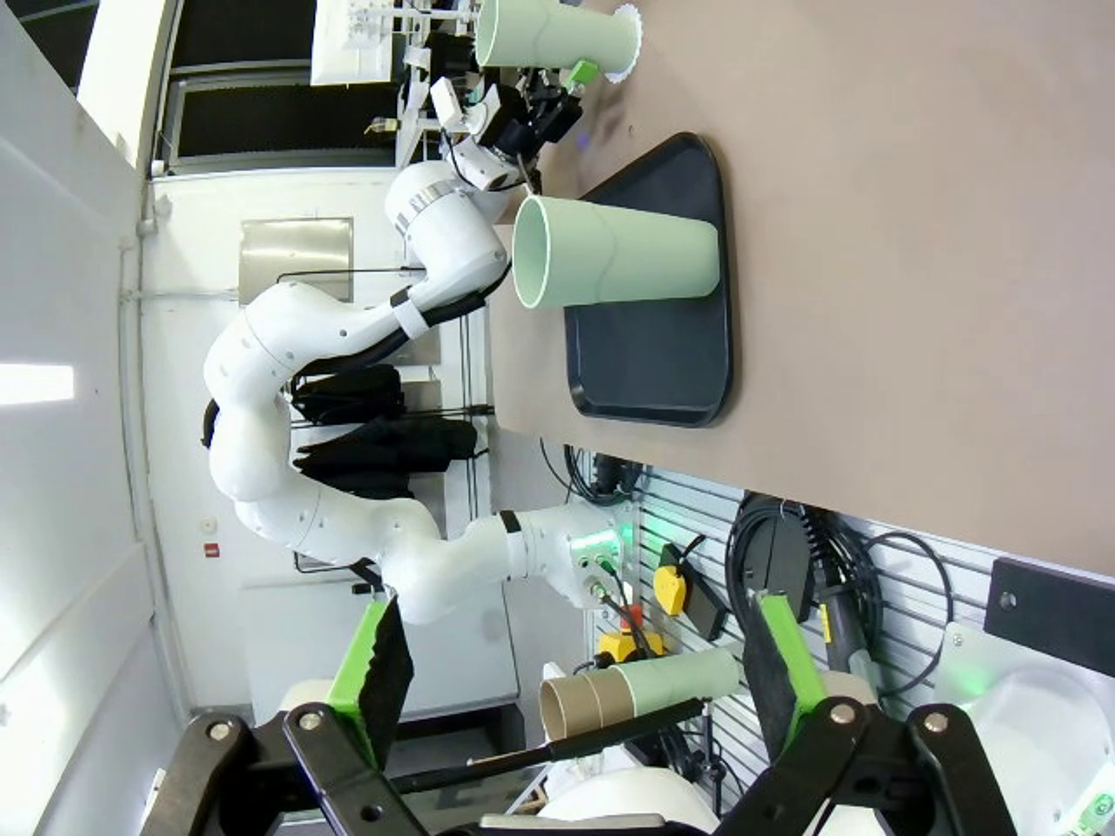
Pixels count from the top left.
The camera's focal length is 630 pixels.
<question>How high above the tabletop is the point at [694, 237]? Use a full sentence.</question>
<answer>Relative to the tabletop, the height of the point at [694, 237] is 2.7 cm.</answer>
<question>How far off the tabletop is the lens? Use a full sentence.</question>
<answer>The camera is 31.5 cm above the tabletop.</answer>
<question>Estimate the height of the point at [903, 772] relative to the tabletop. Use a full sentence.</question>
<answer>The point at [903, 772] is 22.9 cm above the tabletop.</answer>
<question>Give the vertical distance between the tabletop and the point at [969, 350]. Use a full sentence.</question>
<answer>Measured up from the tabletop, the point at [969, 350] is at 0.0 cm.</answer>
